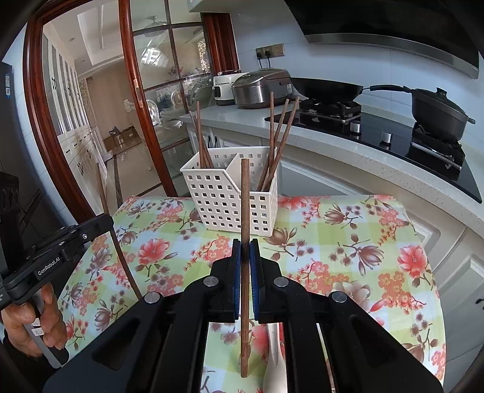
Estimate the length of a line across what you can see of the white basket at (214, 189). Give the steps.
Real span ≈ 15.7 cm
Edges: (228, 147), (228, 230)
Apparent span = 230 − 147 = 83 px
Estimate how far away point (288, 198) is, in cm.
42.4
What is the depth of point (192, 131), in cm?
114.2
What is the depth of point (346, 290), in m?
0.228
